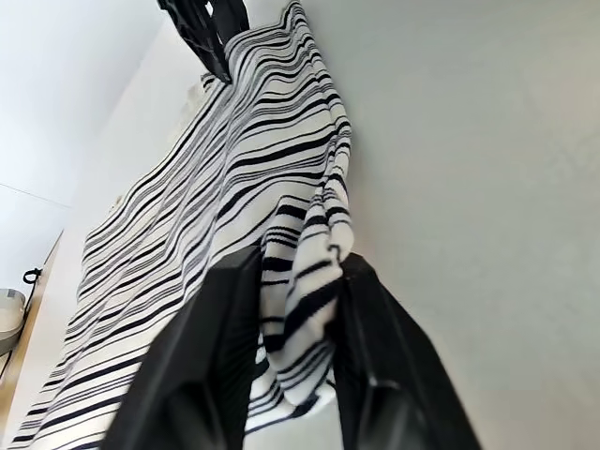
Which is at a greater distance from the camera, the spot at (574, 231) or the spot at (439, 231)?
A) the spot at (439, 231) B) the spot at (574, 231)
A
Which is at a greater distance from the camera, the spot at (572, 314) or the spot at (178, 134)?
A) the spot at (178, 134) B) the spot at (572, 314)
A
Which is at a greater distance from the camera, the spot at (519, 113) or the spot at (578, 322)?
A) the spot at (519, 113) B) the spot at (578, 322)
A
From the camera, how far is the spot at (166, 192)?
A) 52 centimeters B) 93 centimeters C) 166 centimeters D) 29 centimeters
D
